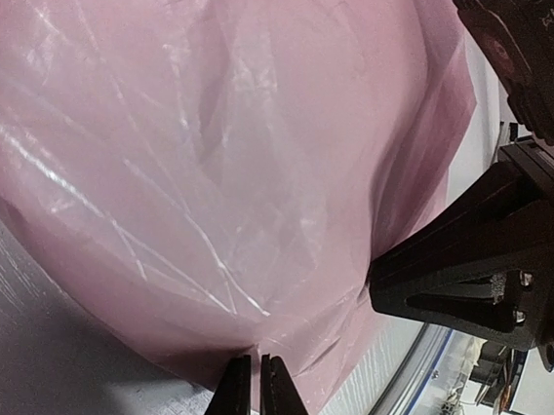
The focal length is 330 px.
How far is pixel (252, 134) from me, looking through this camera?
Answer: 8.4 centimeters.
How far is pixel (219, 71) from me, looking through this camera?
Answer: 7.3 centimeters.
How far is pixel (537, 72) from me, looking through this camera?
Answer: 6.5 centimeters.
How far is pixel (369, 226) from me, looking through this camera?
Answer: 13.6 centimeters.
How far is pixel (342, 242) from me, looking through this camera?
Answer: 12.2 centimeters.
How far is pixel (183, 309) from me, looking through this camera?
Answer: 7.7 centimeters.
